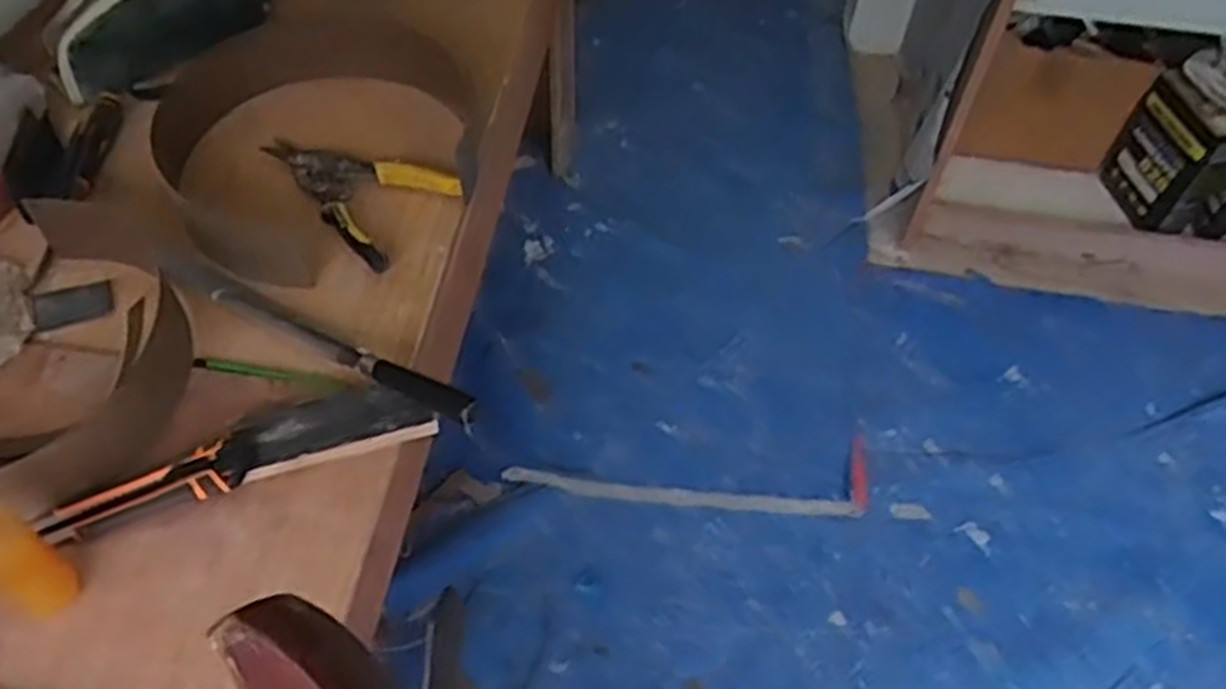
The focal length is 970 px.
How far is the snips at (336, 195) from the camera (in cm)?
104.7
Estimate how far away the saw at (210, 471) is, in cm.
84.5
